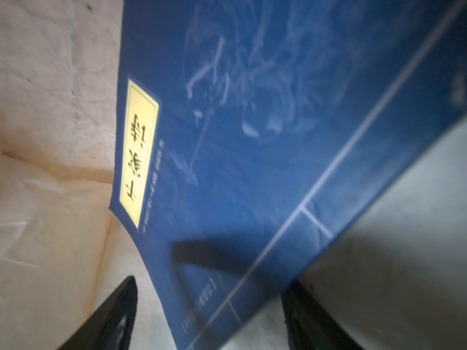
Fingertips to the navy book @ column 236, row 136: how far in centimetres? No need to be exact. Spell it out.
seven centimetres
